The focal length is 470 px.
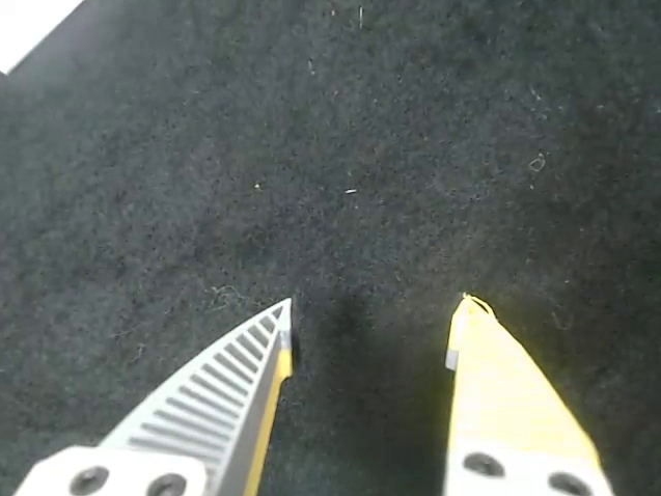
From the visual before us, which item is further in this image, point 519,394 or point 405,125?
point 405,125

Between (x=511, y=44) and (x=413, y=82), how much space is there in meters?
0.030

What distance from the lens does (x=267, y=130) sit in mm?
139

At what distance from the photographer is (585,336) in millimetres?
141

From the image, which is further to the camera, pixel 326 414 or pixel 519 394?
pixel 326 414

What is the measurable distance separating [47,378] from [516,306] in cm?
14.2

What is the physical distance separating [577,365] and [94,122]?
0.524 feet

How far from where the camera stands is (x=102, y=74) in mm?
138

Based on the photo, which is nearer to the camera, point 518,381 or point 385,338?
point 518,381

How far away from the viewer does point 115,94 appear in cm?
13.9

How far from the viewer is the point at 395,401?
0.142 m

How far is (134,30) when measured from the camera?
138 millimetres

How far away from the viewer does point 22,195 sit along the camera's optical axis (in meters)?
0.140

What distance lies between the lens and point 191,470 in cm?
7.2

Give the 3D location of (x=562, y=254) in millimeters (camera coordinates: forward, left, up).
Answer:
(140, -68, -2)

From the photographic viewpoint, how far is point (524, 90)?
138 millimetres

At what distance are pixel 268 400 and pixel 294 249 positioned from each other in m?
0.049

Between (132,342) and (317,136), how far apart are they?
0.083 meters

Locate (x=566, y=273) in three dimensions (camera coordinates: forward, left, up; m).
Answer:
(0.140, -0.069, -0.007)

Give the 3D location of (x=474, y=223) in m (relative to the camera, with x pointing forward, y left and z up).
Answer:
(0.140, -0.042, 0.007)
